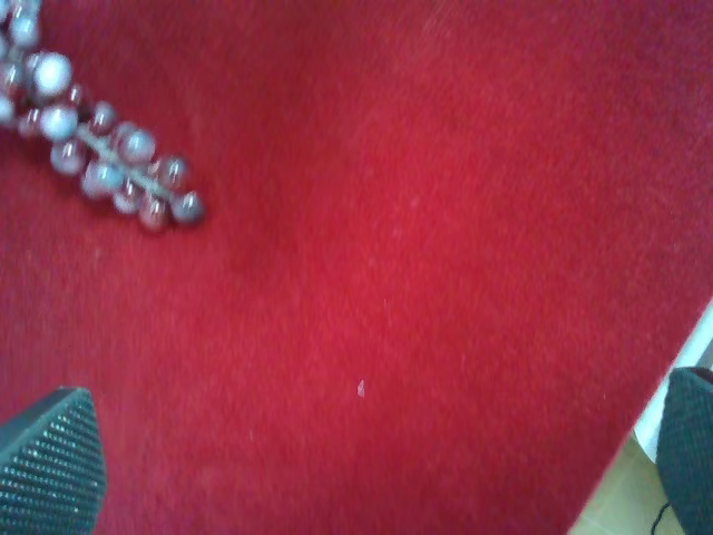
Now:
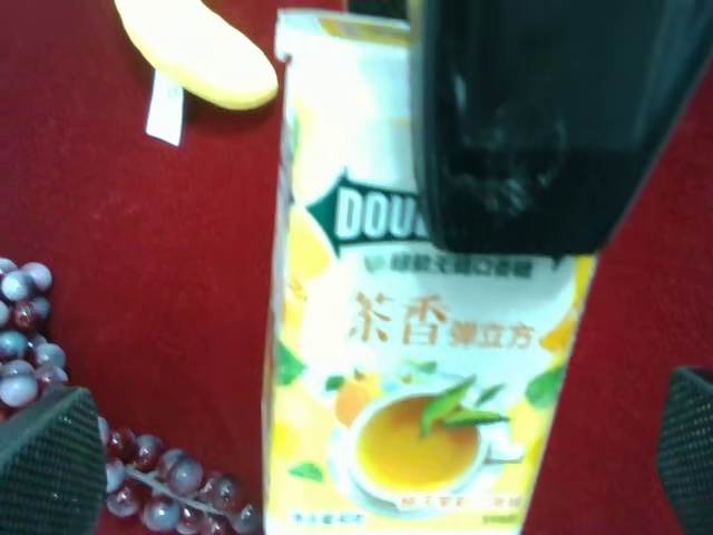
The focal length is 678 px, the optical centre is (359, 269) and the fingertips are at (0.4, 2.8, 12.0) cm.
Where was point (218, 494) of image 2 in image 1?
[166, 171]
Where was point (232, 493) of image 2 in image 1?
[180, 173]
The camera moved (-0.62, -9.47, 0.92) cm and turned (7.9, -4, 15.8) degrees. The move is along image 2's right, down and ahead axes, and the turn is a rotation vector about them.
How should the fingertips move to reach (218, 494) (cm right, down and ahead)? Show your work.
Same point in image 1: (166, 171)
Lens distortion: small
Without the rotation = (166, 171) rotated by (-7.9, 4, -15.8) degrees = (210, 313)
Parallax in y = 313 - 494 = -181 px
Pixels from centre = 313 - 269 = 44 px
Depth = (focal length × move down - pixels from centre × move ahead) / parallax = (678 × (-9.47) - 44 × 0.92) / (-181) = (-6420.66 - 40.48) / (-181) = -6461.14 / (-181) = 35.7 cm
Right of the camera = (x - centre x) × depth / focal length = (218 - 359) × 35.7 / 678 = -7.4 cm
Down from the camera = (y - centre y) × depth / focal length = (494 - 269) × 35.7 / 678 = 11.8 cm
From the fingertips = (right, down, depth) - fingertips = (-7.4, 11.8, 35.7) - (0.4, 2.8, 12.0) = (-7.8, 9.0, 23.7) cm
Between the fingers? no
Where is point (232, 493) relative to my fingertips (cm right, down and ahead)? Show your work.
Same point in image 1: (180, 173)
Lens distortion: small
Without the rotation = (180, 173) rotated by (-7.9, 4, -15.8) degrees = (224, 311)
Parallax in y = 311 - 493 = -182 px
Pixels from centre = 311 - 269 = 42 px
Depth = (focal length × move down - pixels from centre × move ahead) / parallax = (678 × (-9.47) - 42 × 0.92) / (-182) = (-6420.66 - 38.64) / (-182) = -6459.3 / (-182) = 35.5 cm
Right of the camera = (x - centre x) × depth / focal length = (232 - 359) × 35.5 / 678 = -6.6 cm
Down from the camera = (y - centre y) × depth / focal length = (493 - 269) × 35.5 / 678 = 11.7 cm
From the fingertips = (right, down, depth) - fingertips = (-6.6, 11.7, 35.5) - (0.4, 2.8, 12.0) = (-7.0, 8.9, 23.5) cm
Between the fingers? no
